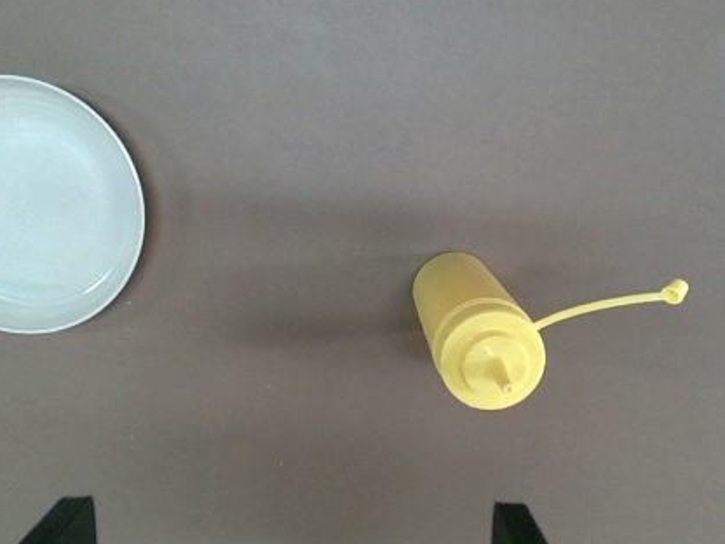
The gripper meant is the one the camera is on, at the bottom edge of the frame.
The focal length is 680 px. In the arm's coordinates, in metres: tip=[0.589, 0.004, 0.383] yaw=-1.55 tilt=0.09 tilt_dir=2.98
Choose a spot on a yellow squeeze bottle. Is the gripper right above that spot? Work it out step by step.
Yellow squeeze bottle: at (485, 340)
Going straight down, the gripper lands at: (333, 249)
Gap right in the picture ≈ 0.090 m
Gap up in the picture ≈ -0.024 m
Picture right, in the arm's axes = (cos(yaw), sin(yaw)) = (cos(-1.55), sin(-1.55)) = (0.021, -1.000)
Picture up, in the arm's axes = (-sin(yaw), cos(yaw)) = (1.000, 0.021)
Move = gap right × picture right + gap up × picture up = 0.090 × (0.021, -1.000) + (-0.024) × (1.000, 0.021) = (-0.022, -0.091) m
Goal = tip + move = (0.589, 0.004) + (-0.022, -0.091) = (0.567, -0.087) m
Distance to move = √((-0.022)² + (-0.091)²) = 0.094 m
Lined up (within 0.02 m)? 0.094 ≥ 0.02, so no
